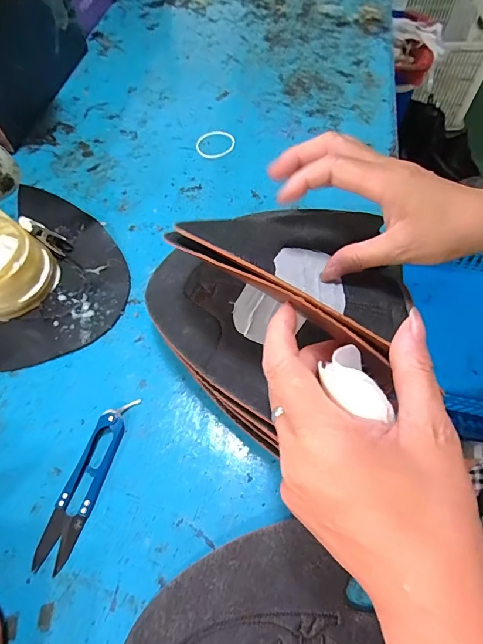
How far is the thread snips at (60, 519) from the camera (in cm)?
27.0
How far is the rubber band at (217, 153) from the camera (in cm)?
41.4
